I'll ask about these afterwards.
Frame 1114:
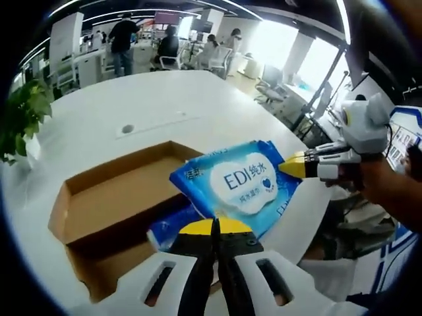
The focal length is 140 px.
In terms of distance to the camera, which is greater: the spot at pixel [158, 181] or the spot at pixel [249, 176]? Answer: The spot at pixel [158, 181].
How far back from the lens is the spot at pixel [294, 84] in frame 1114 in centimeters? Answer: About 290 centimetres.
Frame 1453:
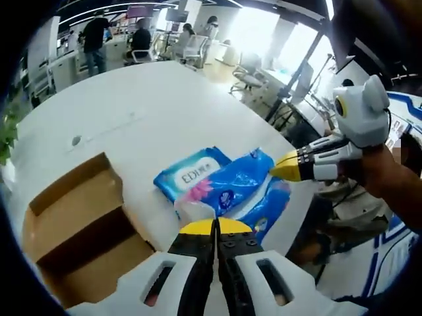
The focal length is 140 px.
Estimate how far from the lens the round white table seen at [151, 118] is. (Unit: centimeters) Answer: About 40 centimetres.
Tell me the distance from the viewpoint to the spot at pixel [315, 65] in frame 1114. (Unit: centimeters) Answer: About 279 centimetres.
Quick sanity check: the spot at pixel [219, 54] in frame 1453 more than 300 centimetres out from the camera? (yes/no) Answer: Yes.
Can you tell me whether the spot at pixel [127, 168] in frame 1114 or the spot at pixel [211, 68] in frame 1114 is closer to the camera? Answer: The spot at pixel [127, 168] in frame 1114.
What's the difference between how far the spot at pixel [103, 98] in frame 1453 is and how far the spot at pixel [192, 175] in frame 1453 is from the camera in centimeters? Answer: About 11 centimetres.
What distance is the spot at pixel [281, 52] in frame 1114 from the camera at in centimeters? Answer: About 332 centimetres.
